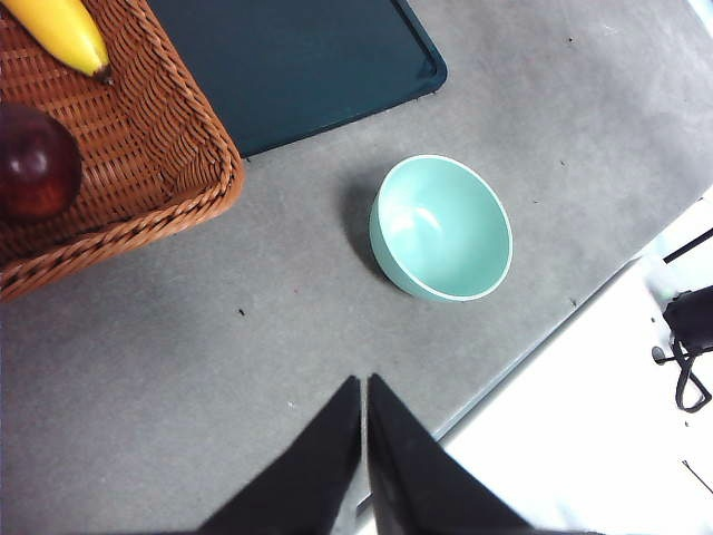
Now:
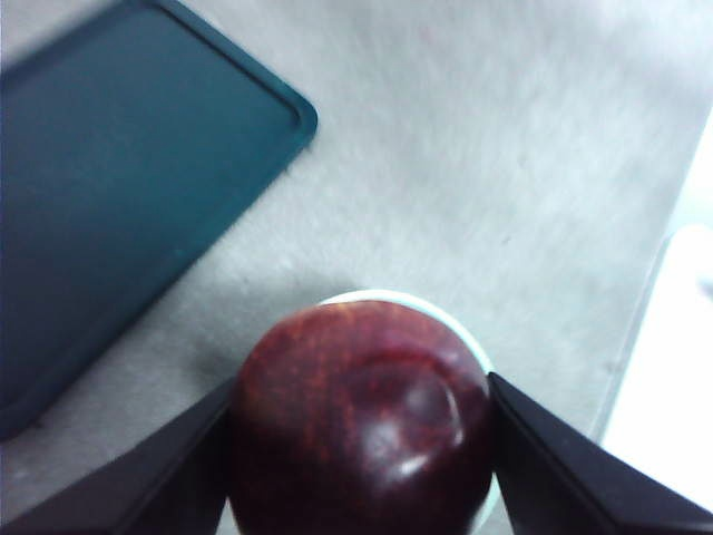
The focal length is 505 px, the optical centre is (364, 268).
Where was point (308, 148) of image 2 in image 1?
[434, 92]
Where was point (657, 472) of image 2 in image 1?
[583, 372]
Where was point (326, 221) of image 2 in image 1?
[431, 137]
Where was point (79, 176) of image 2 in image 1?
[304, 45]
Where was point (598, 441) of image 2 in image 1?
[552, 336]
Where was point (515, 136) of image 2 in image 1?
[563, 146]
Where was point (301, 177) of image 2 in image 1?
[424, 106]
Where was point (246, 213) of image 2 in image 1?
[387, 110]
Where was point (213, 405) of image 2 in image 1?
on the gripper
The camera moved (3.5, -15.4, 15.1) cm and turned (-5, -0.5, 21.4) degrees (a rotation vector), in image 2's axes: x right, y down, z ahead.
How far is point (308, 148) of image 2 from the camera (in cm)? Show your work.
Match in image 1: (434, 92)
Lens distortion: small
Corrected for the turn = (434, 92) rotated by (5, 0.5, -21.4) degrees = (361, 27)
Disparity in y = 27 - 148 = -121 px
Pixels from centre = 27 - 268 = -241 px
Depth = (focal length × move down - pixels from centre × move ahead) / disparity = (505 × (-15.4) - (-241) × 15.1) / (-121) = (-7777 - (-3639.1)) / (-121) = -4137.9 / (-121) = 34.2 cm
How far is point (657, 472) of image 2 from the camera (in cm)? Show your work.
Match in image 1: (583, 372)
Lens distortion: small
Corrected for the turn = (583, 372) rotated by (5, 0.5, -21.4) degrees = (601, 241)
Disparity in y = 241 - 472 = -231 px
Pixels from centre = 241 - 268 = -27 px
Depth = (focal length × move down - pixels from centre × move ahead) / disparity = (505 × (-15.4) - (-27) × 15.1) / (-231) = (-7777 - (-407.7)) / (-231) = -7369.3 / (-231) = 31.9 cm
